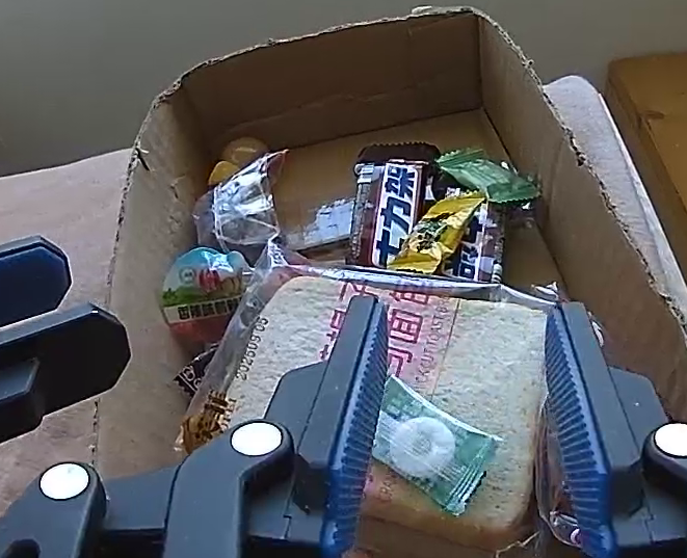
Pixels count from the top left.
Say how much deeper the point at <105, 142> sits than the point at <144, 288>. Answer in inches. Return JSON. Answer: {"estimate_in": 23.9}
what's the real distance the point at <144, 288> to the point at <199, 111>
Answer in inches. Return JSON. Answer: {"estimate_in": 4.6}
How far into the scene is the point at <217, 144>, counting from the camera? Answer in inches. Return JSON. Answer: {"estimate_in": 13.3}
How far off is the point at <546, 263> from whoever took this picture? Answer in inches. Return JSON. Answer: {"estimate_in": 10.2}
